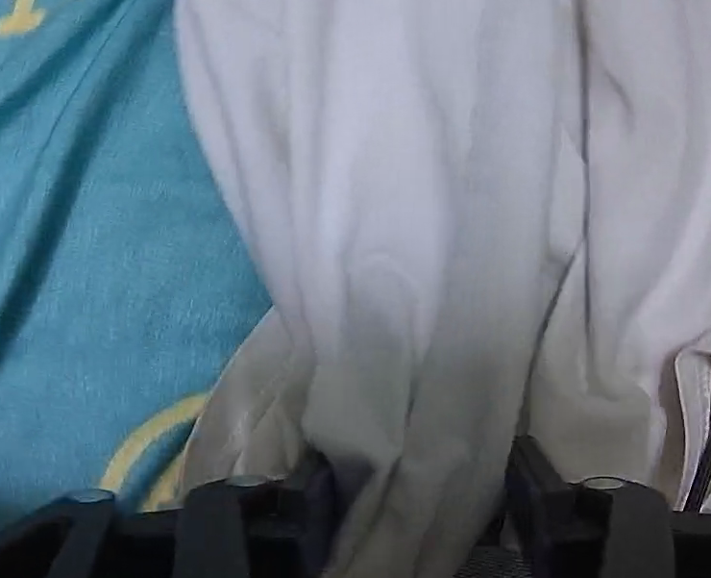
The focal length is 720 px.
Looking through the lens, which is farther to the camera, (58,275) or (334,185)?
(58,275)

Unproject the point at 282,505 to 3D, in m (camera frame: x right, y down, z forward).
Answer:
(-0.011, 0.032, 0.104)

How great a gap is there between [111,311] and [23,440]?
0.158 feet

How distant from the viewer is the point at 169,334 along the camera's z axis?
0.672ft

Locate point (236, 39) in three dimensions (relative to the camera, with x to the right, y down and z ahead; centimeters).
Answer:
(-3.0, -6.1, 16.9)

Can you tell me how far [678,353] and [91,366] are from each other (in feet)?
0.548

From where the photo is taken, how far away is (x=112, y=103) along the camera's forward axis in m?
0.211

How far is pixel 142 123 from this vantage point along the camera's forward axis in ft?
0.696

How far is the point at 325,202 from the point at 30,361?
0.367 feet

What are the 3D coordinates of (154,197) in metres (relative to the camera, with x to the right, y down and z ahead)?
(-0.061, -0.027, 0.210)

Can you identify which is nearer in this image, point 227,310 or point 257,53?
point 257,53

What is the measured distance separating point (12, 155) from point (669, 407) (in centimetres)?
20.8

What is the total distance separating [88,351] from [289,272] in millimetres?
82

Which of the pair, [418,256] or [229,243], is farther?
[229,243]

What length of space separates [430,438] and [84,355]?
0.112 m

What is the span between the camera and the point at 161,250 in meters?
0.208

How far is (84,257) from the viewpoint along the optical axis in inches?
8.08

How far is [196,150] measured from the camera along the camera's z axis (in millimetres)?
213

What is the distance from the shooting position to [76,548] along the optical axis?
0.267ft

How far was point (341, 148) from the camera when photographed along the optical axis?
152 mm

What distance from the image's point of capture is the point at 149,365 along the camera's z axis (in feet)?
0.664
